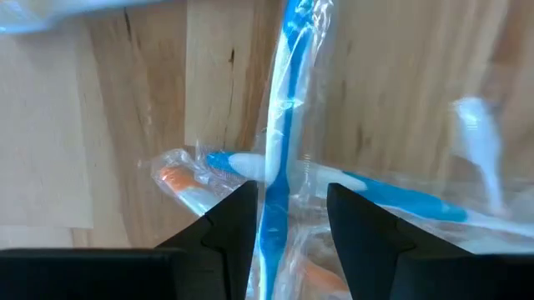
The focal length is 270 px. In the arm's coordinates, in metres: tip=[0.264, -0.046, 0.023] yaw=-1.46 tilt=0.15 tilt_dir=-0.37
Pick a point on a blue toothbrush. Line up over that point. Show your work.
Blue toothbrush: at (279, 158)
Spot straight below the gripper: (292, 196)
Offset right in the image: about -0.005 m
Offset up in the image: about 0.017 m
Image right, in the arm's axes = (cos(yaw), sin(yaw)) = (cos(-1.46), sin(-1.46)) = (0.111, -0.994)
Image up, in the arm's axes = (-sin(yaw), cos(yaw)) = (0.994, 0.111)
Move = offset right * image right + offset up * image up = -0.005 * (0.111, -0.994) + 0.017 * (0.994, 0.111) = (0.016, 0.007) m
Target = tip + move = (0.264, -0.046) + (0.016, 0.007) = (0.280, -0.039) m
Distance to move = sqrt(0.016^2 + 0.007^2) = 0.017 m
Lined up before the move (within 0.02 m)? 0.017 < 0.02, so yes
